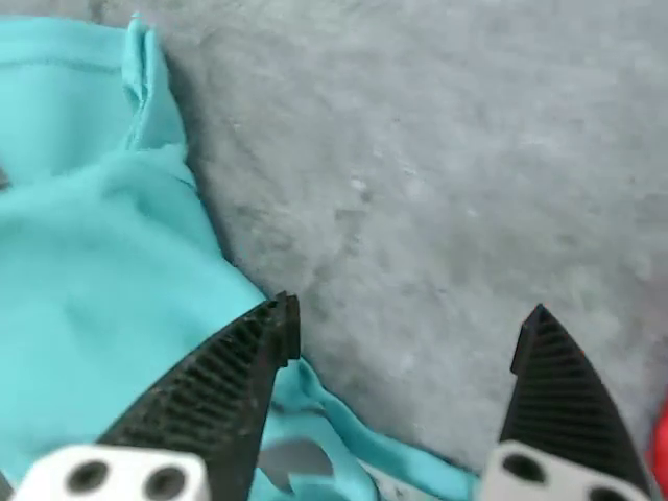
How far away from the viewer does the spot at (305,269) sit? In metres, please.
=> 0.193 m
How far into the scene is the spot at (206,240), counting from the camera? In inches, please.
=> 7.3 in
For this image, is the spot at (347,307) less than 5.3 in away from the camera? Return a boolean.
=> false
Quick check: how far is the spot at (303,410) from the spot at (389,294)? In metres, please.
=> 0.059 m
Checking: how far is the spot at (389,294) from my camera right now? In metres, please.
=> 0.192 m
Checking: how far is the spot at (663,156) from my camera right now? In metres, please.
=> 0.175 m
